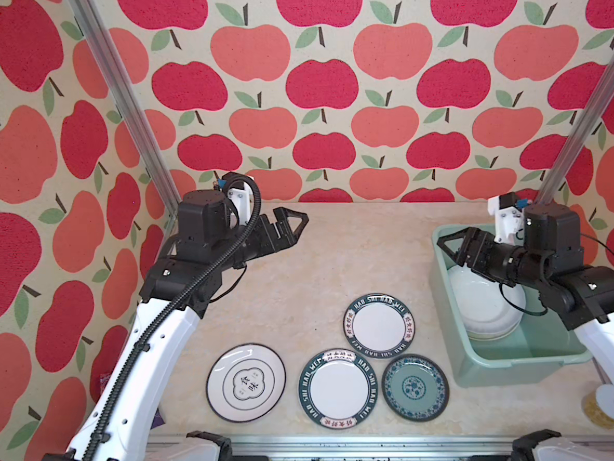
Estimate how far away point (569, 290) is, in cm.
48.1
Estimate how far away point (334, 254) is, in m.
1.114
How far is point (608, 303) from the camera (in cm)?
46.2
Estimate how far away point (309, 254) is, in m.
1.109
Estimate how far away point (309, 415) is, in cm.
81.4
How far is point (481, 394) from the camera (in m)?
0.865
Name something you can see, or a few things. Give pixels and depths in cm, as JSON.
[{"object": "small green rim lettered plate", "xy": [377, 325], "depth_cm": 95.8}, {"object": "white plate black line pattern", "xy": [245, 383], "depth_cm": 86.8}, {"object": "large green rim lettered plate", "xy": [337, 387], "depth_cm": 86.0}, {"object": "teal blue patterned plate", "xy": [415, 386], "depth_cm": 86.7}]
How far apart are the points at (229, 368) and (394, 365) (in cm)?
38.4
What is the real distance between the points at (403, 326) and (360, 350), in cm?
12.9
